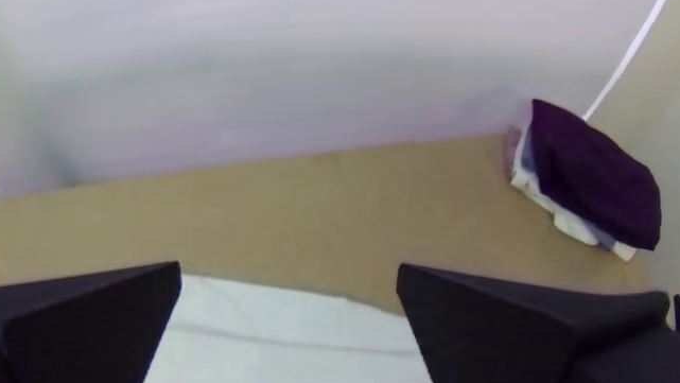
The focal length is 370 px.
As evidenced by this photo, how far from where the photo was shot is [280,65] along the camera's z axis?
1.688 ft

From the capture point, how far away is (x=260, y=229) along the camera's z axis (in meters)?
0.486

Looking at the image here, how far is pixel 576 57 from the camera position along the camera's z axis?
70.5 cm

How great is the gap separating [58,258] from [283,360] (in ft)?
1.124

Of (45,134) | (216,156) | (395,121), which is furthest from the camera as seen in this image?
(395,121)

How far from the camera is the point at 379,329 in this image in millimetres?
432

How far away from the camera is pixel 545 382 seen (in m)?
0.051

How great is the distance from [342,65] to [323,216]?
238 mm

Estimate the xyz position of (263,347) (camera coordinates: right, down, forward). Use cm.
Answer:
(-8.5, 18.5, 39.8)

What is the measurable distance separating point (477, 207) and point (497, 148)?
0.518ft

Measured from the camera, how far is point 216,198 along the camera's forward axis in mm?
499

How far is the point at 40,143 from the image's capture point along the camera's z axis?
0.455 m

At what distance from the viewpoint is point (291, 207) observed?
515 millimetres

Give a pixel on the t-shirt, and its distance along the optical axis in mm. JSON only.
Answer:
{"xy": [271, 343], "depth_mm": 403}

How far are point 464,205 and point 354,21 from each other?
330mm

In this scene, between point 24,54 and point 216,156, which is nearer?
point 24,54

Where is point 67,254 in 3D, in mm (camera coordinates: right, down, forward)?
(-376, 93, 403)

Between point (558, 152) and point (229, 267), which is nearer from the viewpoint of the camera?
point (229, 267)
